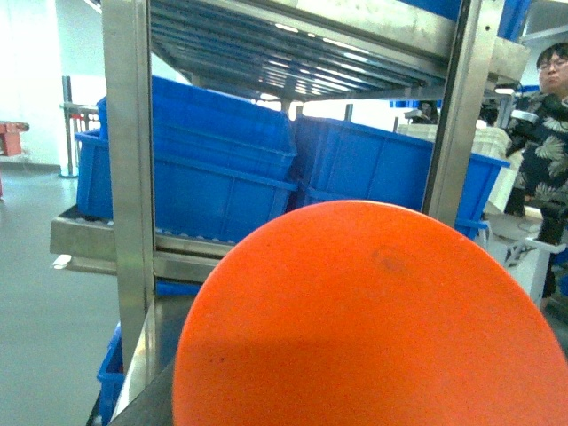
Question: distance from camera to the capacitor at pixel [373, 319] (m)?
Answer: 0.071m

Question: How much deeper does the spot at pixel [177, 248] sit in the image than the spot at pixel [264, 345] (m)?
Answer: 0.663m

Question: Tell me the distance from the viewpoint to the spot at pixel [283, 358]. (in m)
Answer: 0.069m

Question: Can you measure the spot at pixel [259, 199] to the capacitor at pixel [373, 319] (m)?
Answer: 0.764m

